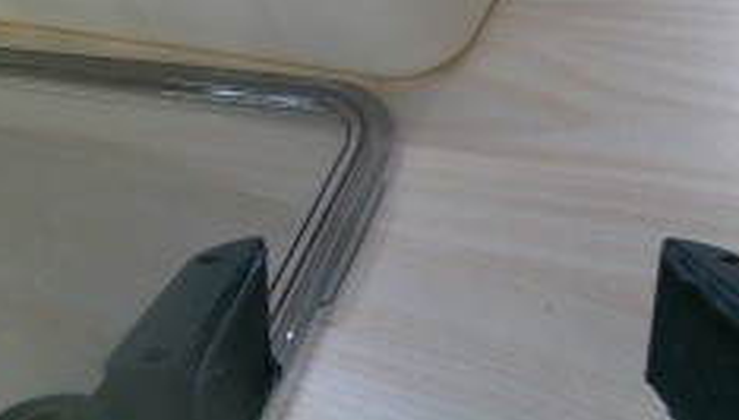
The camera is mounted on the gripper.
Question: Estimate how far from the lens point (288, 83) is. [mm] No need to be exact. Just the number.
Answer: 227

Question: Point (361, 241) — depth? [mm] No need to be exact. Just the number.
Answer: 181

Question: Compute the depth of point (437, 168) in camera coordinates. [mm] No need to be exact. Just the number.
Answer: 193

Question: In terms of distance to the camera, which is greater: point (652, 228) or point (614, 71)?
Answer: point (614, 71)

Question: Work out how far point (361, 64) is from the camera's viewpoint. [mm] No need to be exact. Just the number.
Answer: 218

Question: Point (90, 260) — depth? [mm] No need to be exact. Just the number.
Answer: 197

